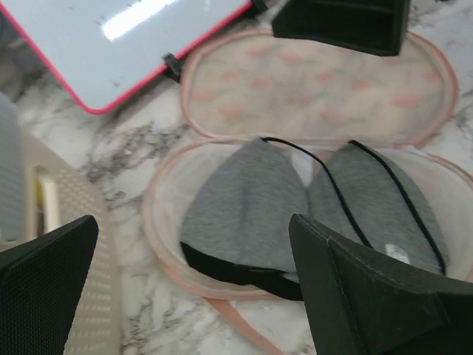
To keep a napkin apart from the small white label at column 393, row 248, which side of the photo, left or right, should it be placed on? left
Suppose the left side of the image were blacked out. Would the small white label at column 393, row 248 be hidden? no
